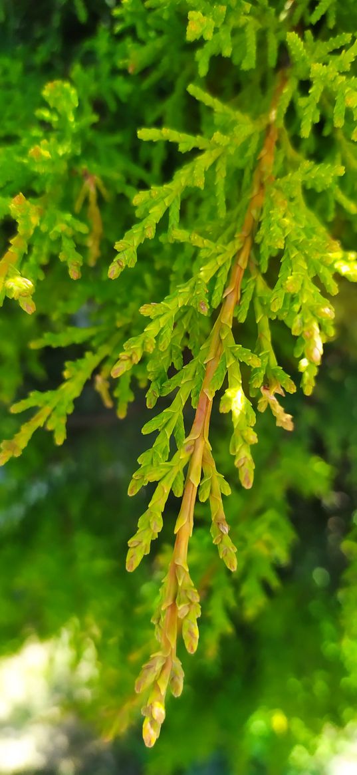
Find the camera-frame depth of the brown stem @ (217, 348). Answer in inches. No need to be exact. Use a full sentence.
The brown stem @ (217, 348) appears at a camera distance of 4 in.
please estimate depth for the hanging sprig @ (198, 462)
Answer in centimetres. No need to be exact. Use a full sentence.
The distance between the lens and the hanging sprig @ (198, 462) is 10 cm.
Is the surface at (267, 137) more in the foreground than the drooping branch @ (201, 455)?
no
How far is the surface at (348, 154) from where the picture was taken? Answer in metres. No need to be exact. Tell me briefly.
The surface at (348, 154) sits 0.13 m from the camera.
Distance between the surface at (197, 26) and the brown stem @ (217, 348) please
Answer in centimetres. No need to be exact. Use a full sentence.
Taking depth into account, the surface at (197, 26) and the brown stem @ (217, 348) are 5 cm apart.
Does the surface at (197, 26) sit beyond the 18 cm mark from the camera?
no
